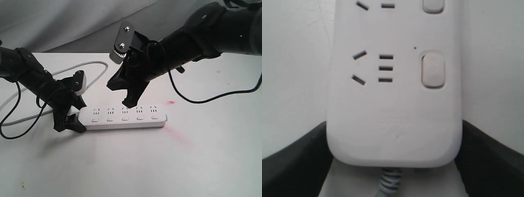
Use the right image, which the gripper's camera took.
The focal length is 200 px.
Q: how far are the fingertips from the power strip near column 393, row 102? Answer: 3 cm
